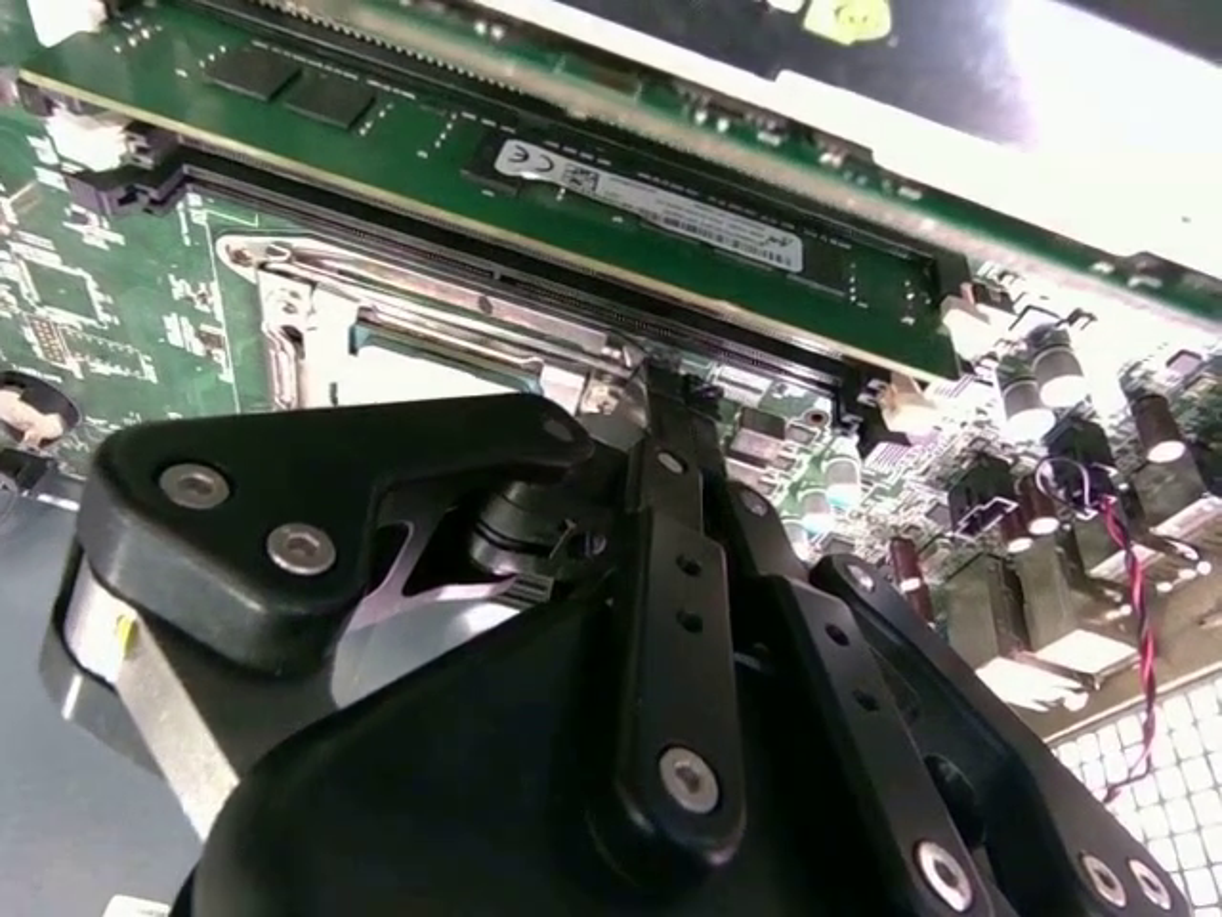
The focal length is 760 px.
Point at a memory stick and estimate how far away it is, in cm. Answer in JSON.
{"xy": [707, 213], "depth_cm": 11.5}
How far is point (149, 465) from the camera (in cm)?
7.1
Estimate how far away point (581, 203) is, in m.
0.110
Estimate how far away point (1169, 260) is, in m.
0.054
